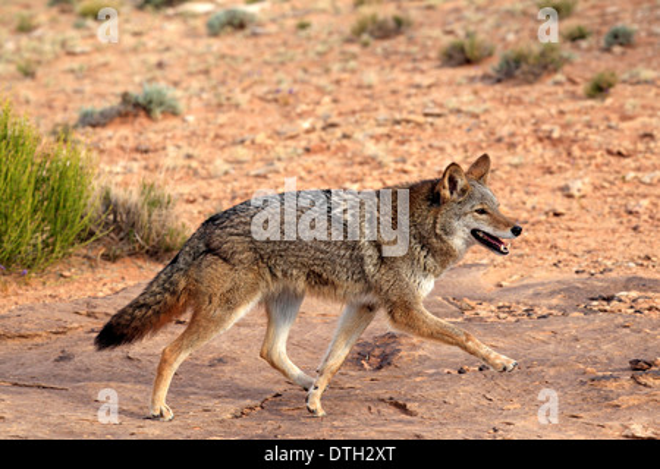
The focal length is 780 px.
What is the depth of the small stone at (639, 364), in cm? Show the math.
Edges: (628, 364), (654, 364)
Actual span ≈ 19.3 cm
Apparent span = 654 - 628 = 26 px
Depth = focal length · actual span / apparent span = 780 · 19.3 / 26 = 579.0 cm
